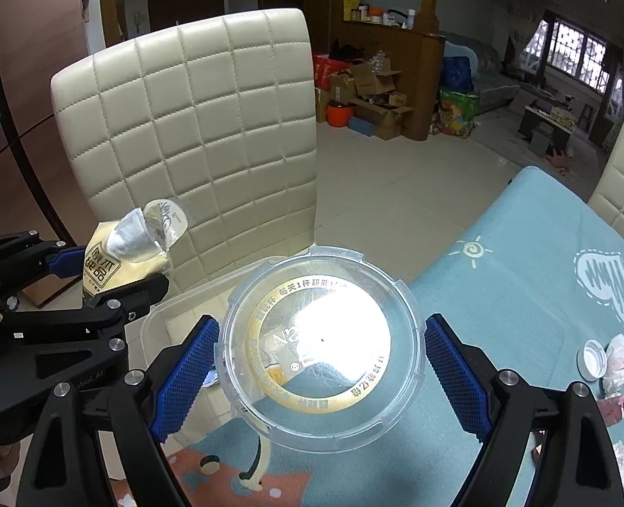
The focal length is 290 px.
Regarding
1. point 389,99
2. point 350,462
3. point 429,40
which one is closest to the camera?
point 350,462

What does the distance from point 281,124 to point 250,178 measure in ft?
0.336

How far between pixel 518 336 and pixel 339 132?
6.891 feet

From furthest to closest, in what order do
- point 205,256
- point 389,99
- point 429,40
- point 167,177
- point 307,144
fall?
point 389,99 > point 429,40 > point 205,256 > point 307,144 > point 167,177

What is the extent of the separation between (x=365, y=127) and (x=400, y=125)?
275mm

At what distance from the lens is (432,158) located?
5.979 feet

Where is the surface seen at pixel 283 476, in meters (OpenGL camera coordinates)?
(-0.018, -0.135, -0.133)

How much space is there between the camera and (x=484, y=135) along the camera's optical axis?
2217mm

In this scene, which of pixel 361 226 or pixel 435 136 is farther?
pixel 435 136

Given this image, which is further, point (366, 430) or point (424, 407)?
point (424, 407)

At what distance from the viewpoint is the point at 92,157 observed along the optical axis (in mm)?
272

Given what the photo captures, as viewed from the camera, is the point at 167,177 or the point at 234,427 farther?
the point at 167,177

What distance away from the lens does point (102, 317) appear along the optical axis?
9.5 centimetres

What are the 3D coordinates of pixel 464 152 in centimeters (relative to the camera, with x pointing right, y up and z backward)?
(119.9, 78.8, -192.1)

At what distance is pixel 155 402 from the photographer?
0.210 ft

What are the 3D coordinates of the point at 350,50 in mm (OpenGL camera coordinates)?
(286, 1573, -1798)

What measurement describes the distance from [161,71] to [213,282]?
12.24 inches

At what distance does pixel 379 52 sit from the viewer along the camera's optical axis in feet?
5.624

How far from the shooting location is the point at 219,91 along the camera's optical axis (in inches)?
13.34

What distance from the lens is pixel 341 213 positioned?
1428mm

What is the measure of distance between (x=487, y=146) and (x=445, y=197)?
3.580 ft

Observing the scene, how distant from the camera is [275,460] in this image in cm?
14.0

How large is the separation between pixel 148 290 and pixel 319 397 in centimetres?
10.8
